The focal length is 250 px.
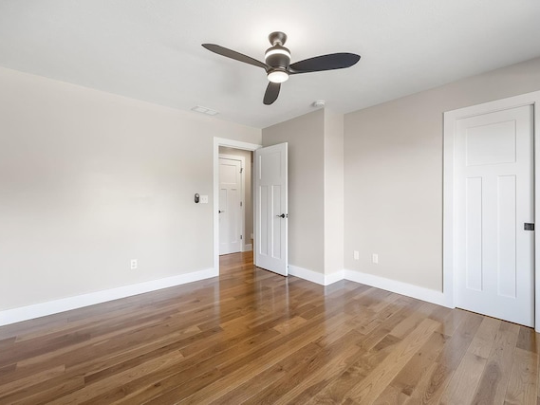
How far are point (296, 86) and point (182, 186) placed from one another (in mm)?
2039

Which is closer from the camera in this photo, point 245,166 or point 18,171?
point 18,171

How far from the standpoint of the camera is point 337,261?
12.1 feet

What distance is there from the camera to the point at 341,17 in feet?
5.75

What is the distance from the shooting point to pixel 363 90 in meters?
2.93

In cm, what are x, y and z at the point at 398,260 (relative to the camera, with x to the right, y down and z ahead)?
(163, 73, 319)

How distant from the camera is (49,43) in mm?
2103

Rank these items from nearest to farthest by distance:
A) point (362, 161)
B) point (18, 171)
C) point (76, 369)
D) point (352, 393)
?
point (352, 393)
point (76, 369)
point (18, 171)
point (362, 161)

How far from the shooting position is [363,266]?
11.7ft

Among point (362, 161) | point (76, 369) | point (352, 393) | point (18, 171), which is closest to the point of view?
point (352, 393)

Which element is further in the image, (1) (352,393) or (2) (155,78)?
(2) (155,78)

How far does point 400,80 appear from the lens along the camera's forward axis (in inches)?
105

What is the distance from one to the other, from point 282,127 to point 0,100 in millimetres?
3235

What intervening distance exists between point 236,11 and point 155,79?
1381 mm

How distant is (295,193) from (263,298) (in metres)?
1.63

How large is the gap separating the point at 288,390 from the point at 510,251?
96.3 inches

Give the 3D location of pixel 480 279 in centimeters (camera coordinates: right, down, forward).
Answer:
(218, 79, 258)

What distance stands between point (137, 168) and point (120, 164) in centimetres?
19

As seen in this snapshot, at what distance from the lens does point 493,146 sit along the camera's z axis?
2.46m

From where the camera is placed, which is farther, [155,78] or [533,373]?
[155,78]

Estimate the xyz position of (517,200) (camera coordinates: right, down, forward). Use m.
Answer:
(2.34, -0.02, 2.34)

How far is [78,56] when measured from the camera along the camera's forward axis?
2.28 metres

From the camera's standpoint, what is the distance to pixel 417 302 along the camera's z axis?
2.90m
